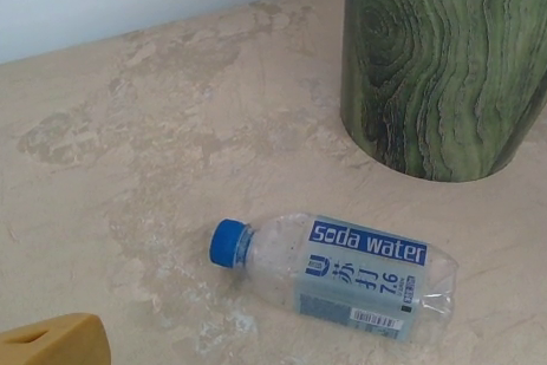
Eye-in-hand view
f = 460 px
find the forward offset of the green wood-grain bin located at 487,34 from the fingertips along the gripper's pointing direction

roughly 241 millimetres

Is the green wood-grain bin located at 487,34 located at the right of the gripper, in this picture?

yes

